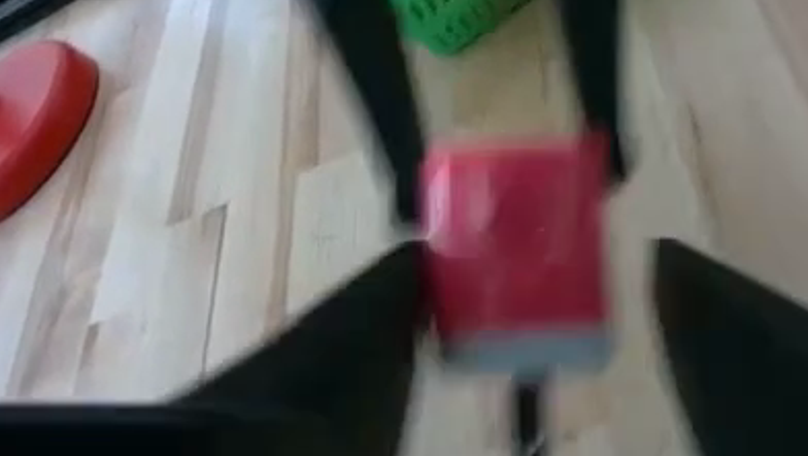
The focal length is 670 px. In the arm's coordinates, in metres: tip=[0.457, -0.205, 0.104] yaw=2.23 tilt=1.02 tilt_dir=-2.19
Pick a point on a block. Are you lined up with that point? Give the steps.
Block: pixel (518, 248)
Going straight down, the gripper lands at: (545, 262)
Offset right in the picture: about 0.002 m
Offset up in the picture: about -0.005 m (as if seen from straight overhead; perspective puts the point's pixel above the landing spot)
Picture right, in the arm's axes = (cos(yaw), sin(yaw)) = (cos(2.23), sin(2.23)) = (-0.612, 0.790)
Picture up, in the arm's axes = (-sin(yaw), cos(yaw)) = (-0.790, -0.612)
Move = offset right * picture right + offset up * picture up = 0.002 * (-0.612, 0.790) + (-0.005) * (-0.790, -0.612) = (0.003, 0.005) m
New position = tip + move = (0.457, -0.205) + (0.003, 0.005) = (0.460, -0.200) m
Distance to move = sqrt(0.003^2 + 0.005^2) = 0.006 m
Lined up (within 0.02 m)? 0.006 < 0.02, so yes
